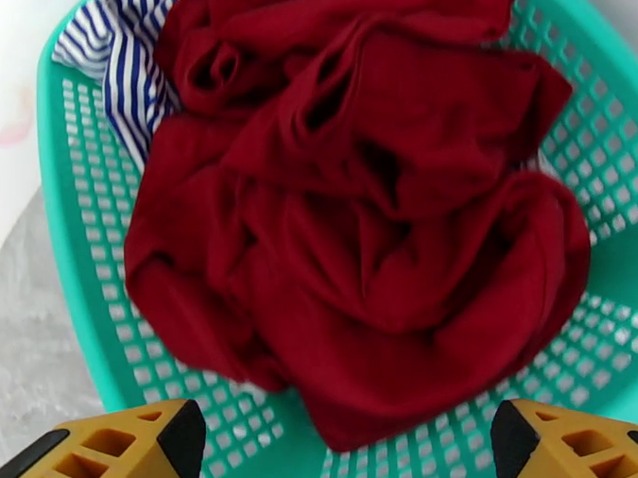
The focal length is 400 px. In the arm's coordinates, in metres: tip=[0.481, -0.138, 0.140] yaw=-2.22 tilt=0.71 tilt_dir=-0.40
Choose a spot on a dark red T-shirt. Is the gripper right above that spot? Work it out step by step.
Dark red T-shirt: pixel (364, 203)
Where the gripper would land: (387, 380)
Gap right in the picture ≈ -0.008 m
Gap up in the picture ≈ 0.072 m
Picture right, in the arm's axes = (cos(yaw), sin(yaw)) = (cos(-2.22), sin(-2.22)) = (-0.605, -0.797)
Picture up, in the arm's axes = (-sin(yaw), cos(yaw)) = (0.797, -0.605)
Move = gap right × picture right + gap up × picture up = -0.008 × (-0.605, -0.797) + 0.072 × (0.797, -0.605) = (0.062, -0.037) m
New position = tip + move = (0.481, -0.138) + (0.062, -0.037) = (0.543, -0.175) m
Distance to move = √(0.062² + (-0.037)²) = 0.072 m
Lined up (within 0.02 m)? 0.072 ≥ 0.02, so no
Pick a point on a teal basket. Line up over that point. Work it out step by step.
Teal basket: pixel (619, 222)
Where the gripper would land: (387, 380)
Gap right in the picture ≈ 0.114 m
Gap up in the picture ≈ 0.063 m
Picture right, in the arm's axes = (cos(yaw), sin(yaw)) = (cos(-2.22), sin(-2.22)) = (-0.605, -0.797)
Picture up, in the arm's axes = (-sin(yaw), cos(yaw)) = (0.797, -0.605)
Move = gap right × picture right + gap up × picture up = 0.114 × (-0.605, -0.797) + 0.063 × (0.797, -0.605) = (-0.019, -0.129) m
New position = tip + move = (0.481, -0.138) + (-0.019, -0.129) = (0.462, -0.267) m
Distance to move = √((-0.019)² + (-0.129)²) = 0.130 m
Already lined up (within 0.02 m)? 0.130 ≥ 0.02, so no
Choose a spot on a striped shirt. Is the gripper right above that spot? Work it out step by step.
Striped shirt: pixel (113, 42)
Where the gripper would land: (387, 380)
Gap right in the picture ≈ -0.144 m
Gap up in the picture ≈ 0.170 m
Picture right, in the arm's axes = (cos(yaw), sin(yaw)) = (cos(-2.22), sin(-2.22)) = (-0.605, -0.797)
Picture up, in the arm's axes = (-sin(yaw), cos(yaw)) = (0.797, -0.605)
Move = gap right × picture right + gap up × picture up = -0.144 × (-0.605, -0.797) + 0.170 × (0.797, -0.605) = (0.223, 0.012) m
New position = tip + move = (0.481, -0.138) + (0.223, 0.012) = (0.704, -0.126) m
Distance to move = √(0.223² + 0.012²) = 0.223 m
Lined up (within 0.02 m)? 0.223 ≥ 0.02, so no
